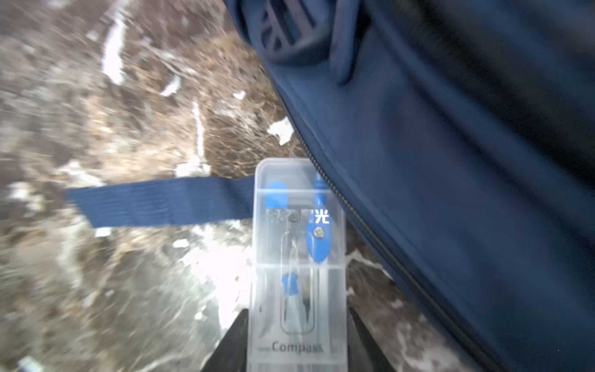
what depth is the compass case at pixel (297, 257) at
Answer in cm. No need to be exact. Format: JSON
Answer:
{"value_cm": 9}
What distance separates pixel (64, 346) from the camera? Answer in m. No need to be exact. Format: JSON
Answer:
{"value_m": 0.12}
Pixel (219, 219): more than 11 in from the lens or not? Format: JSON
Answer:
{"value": false}
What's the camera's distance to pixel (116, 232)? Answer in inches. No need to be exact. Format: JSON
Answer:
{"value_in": 5}
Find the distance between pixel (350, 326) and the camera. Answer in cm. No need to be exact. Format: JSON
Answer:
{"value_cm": 8}
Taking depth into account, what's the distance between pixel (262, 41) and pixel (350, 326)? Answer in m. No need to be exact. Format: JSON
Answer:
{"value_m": 0.11}
